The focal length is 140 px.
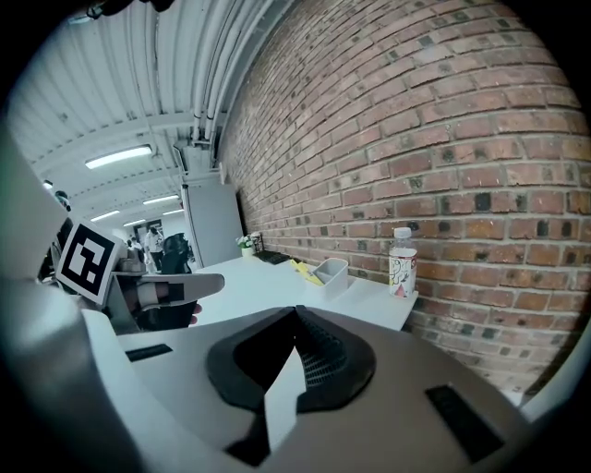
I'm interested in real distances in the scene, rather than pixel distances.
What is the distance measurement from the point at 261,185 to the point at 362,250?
0.850 meters

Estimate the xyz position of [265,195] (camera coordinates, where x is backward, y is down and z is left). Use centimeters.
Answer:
(-97.5, -31.8, 22.0)

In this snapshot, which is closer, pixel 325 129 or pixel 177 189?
pixel 325 129

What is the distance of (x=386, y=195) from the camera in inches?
14.00

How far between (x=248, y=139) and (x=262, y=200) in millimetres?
584

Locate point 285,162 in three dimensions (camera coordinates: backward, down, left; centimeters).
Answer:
(-69.7, -41.7, 5.4)

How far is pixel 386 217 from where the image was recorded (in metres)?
0.372

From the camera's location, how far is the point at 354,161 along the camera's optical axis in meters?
0.406

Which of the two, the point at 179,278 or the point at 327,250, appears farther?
the point at 327,250

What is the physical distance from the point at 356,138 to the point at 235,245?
4.645ft

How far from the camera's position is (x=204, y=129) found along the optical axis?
160.3 cm

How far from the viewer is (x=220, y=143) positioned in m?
2.022

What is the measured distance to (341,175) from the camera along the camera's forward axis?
0.463 meters

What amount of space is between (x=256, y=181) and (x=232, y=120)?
1.089 metres

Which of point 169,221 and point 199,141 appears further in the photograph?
point 169,221

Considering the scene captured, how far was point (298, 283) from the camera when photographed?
0.523 m

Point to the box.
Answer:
(331,272)

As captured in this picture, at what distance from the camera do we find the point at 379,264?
0.422m
